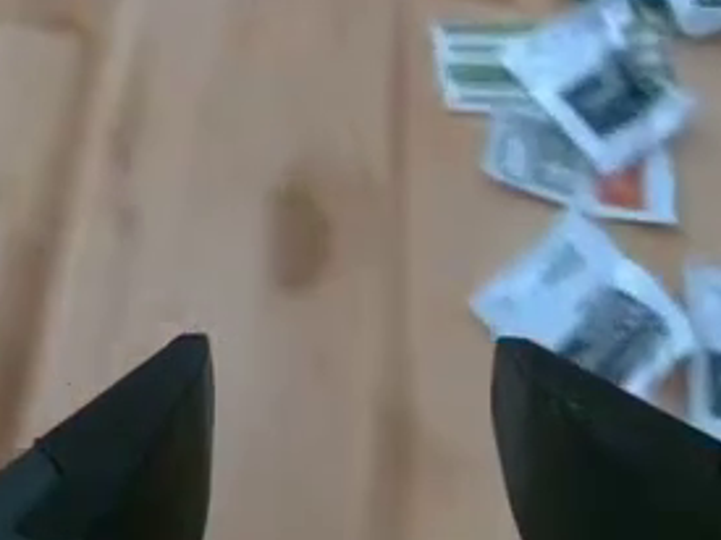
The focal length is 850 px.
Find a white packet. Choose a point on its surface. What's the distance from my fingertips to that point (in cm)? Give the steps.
Where the fingertips would meet: pixel (364, 384), depth ≈ 11.0 cm
White packet: pixel (575, 297), depth ≈ 24.4 cm
Ahead = object depth - fingertip depth = 24.4 - 11.0 = 13.4 cm
Right of the fingertips ≈ 7.3 cm
Down from the fingertips ≈ -0.1 cm
Total distance = √(ahead² + right² + down²) = √(13.4² + 7.3² + (-0.1)²) = 15.3 cm
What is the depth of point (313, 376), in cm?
22.5
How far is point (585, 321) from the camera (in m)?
0.24
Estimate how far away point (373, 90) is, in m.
0.27
